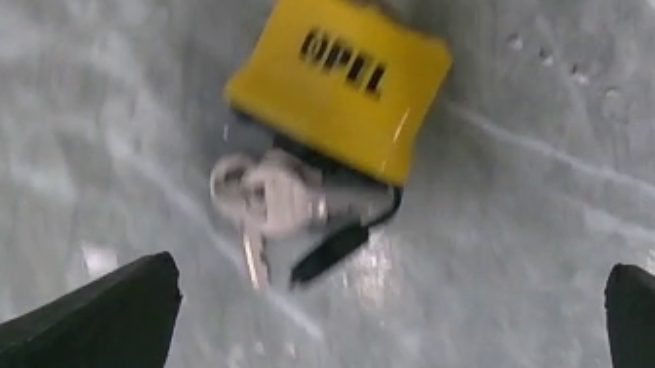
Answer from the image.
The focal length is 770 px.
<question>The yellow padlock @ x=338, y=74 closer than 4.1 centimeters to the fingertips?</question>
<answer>no</answer>
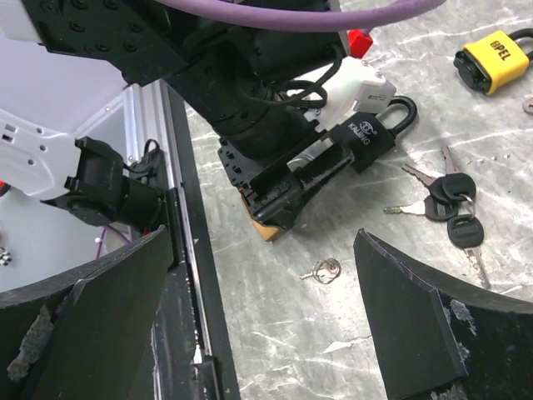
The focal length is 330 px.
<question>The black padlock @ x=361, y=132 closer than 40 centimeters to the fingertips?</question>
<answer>yes</answer>
